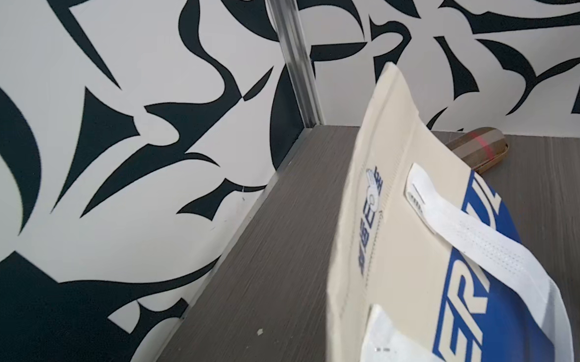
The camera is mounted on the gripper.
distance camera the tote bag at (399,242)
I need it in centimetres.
15.4 centimetres
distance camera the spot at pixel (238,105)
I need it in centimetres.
52.5 centimetres
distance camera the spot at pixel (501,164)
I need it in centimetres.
46.2 centimetres
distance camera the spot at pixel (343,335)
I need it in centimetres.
8.2 centimetres
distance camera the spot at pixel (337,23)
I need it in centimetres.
57.3 centimetres
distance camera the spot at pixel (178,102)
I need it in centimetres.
43.4 centimetres
